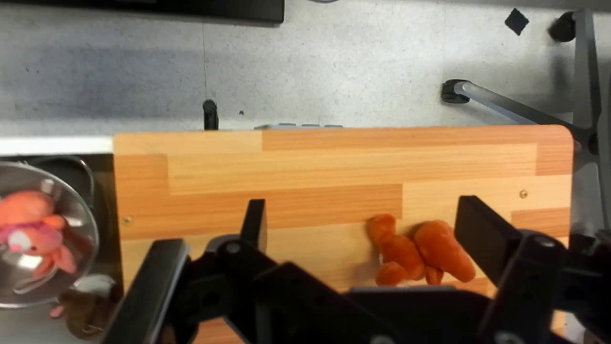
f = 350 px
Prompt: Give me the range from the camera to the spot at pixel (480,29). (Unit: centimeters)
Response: 97.0cm

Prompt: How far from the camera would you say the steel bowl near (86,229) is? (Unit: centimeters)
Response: 30.4cm

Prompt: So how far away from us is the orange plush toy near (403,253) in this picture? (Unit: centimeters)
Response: 26.6cm

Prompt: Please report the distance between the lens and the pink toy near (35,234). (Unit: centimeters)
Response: 29.1cm

